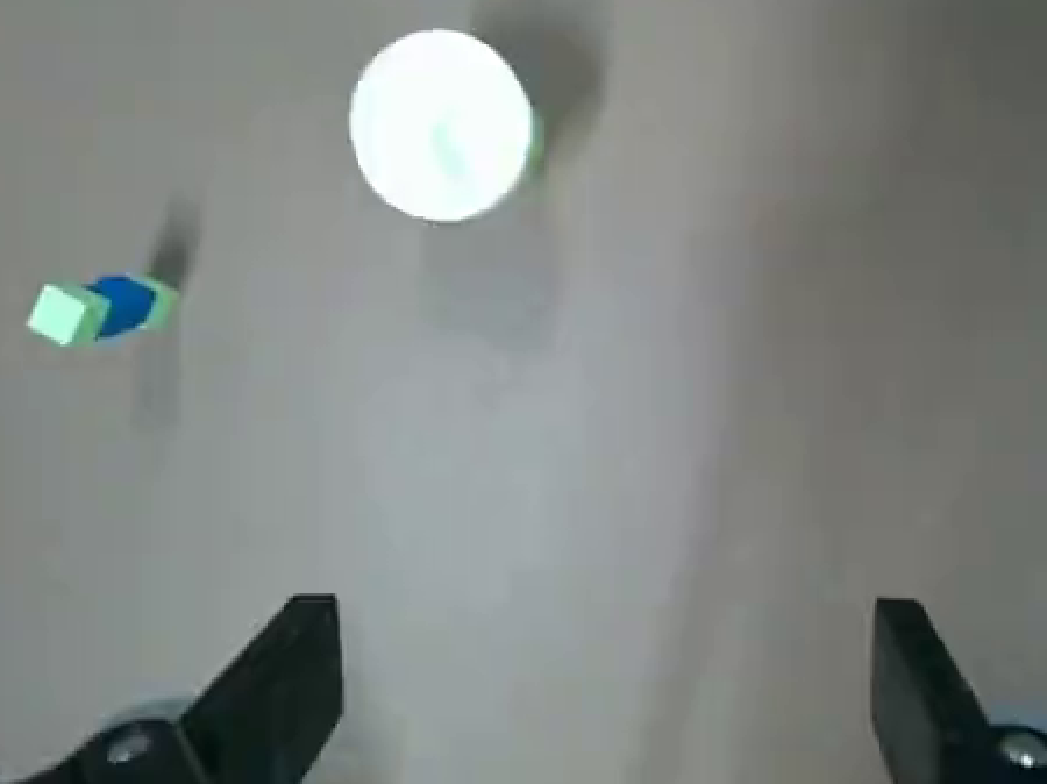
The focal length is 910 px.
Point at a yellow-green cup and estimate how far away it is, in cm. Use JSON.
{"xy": [443, 126], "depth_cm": 36.6}
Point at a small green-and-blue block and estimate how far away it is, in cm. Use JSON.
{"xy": [101, 312], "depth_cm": 41.3}
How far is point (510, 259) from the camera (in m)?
0.459
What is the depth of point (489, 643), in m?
0.485
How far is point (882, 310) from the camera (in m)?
0.453
